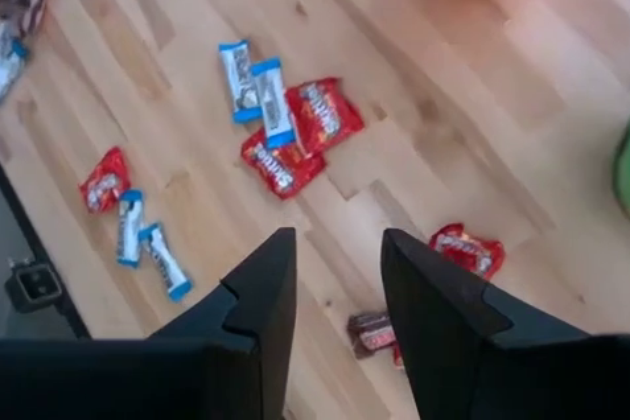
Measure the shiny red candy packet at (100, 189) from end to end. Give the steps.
True size: about 7.0 cm
Opposite edges: (87, 205), (125, 161)
Apparent size = sqrt((125 - 87)^2 + (205 - 161)^2) = 58 px
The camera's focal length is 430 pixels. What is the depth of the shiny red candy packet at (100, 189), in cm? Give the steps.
Distance from the camera = focal length * true size / apparent size = 430 * 7.0 / 58 = 51.9 cm
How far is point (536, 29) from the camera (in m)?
0.400
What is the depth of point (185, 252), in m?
0.499
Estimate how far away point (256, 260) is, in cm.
8.6
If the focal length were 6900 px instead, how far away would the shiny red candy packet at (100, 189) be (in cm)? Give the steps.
Distance from the camera = focal length * true size / apparent size = 6900 * 7.0 / 58 = 832.8 cm
